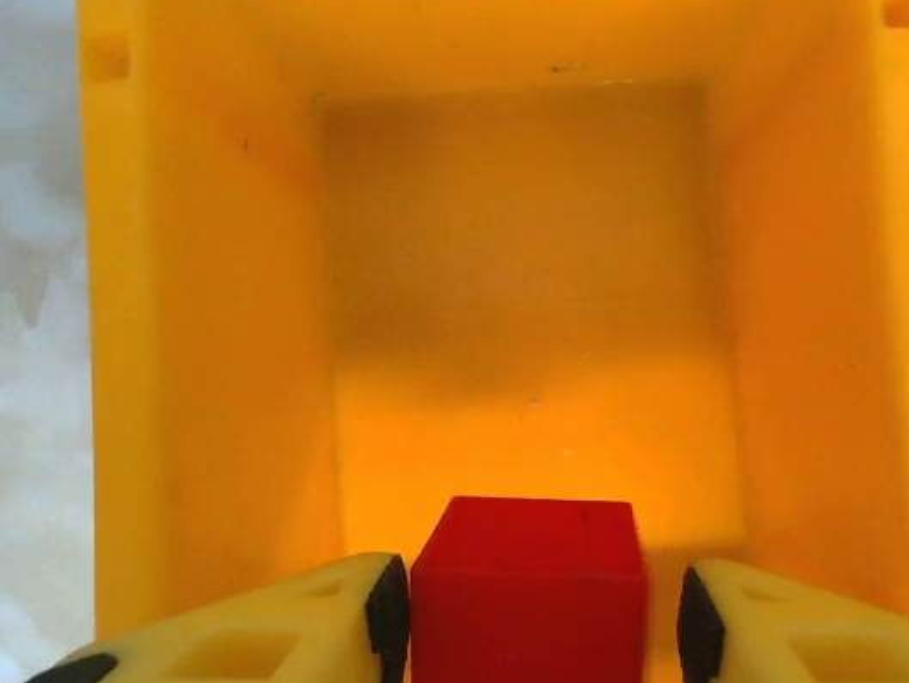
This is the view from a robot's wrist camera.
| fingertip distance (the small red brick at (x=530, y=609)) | 0.007 m |
